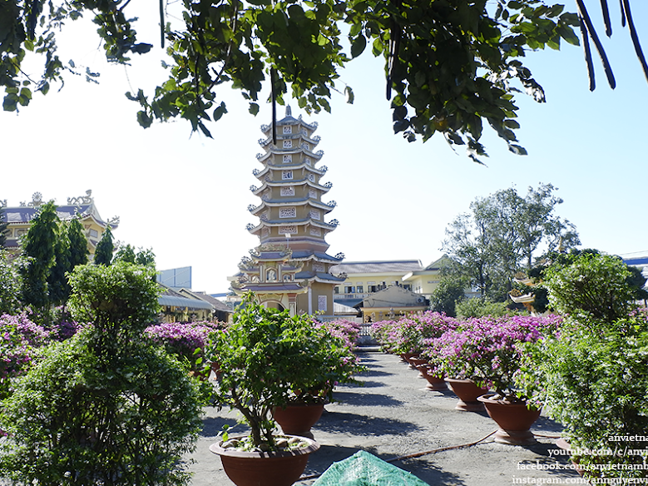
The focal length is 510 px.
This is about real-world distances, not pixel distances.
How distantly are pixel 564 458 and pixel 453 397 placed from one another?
5.48m

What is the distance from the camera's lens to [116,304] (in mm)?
3376

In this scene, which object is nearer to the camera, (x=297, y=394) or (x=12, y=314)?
(x=297, y=394)

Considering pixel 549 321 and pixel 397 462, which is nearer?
pixel 397 462

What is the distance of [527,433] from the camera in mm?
6774

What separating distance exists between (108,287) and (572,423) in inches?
130

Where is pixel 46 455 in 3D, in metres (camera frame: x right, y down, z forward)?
(-1.60, 1.23, 2.88)

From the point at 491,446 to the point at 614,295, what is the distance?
9.00 ft

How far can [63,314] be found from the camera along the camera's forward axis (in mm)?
15658

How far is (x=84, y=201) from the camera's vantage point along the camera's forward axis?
35.7 meters

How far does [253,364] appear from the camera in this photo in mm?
4643

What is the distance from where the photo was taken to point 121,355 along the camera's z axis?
3.27 m

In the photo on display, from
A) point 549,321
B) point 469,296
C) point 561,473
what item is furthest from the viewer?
point 469,296

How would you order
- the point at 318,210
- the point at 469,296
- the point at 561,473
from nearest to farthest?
the point at 561,473
the point at 318,210
the point at 469,296

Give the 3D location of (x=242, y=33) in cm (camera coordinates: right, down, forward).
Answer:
(-35, -90, 215)

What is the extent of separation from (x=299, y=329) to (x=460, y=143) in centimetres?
357

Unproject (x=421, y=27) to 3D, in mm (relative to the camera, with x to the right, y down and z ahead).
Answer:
(310, -693, 1649)

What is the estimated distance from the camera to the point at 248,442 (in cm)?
482

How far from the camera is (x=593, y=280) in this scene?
5.16 meters

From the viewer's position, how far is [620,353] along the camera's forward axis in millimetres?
3549

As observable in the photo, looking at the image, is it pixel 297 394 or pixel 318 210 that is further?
pixel 318 210

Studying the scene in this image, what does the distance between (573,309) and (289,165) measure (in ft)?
90.6

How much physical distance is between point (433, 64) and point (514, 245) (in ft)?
117
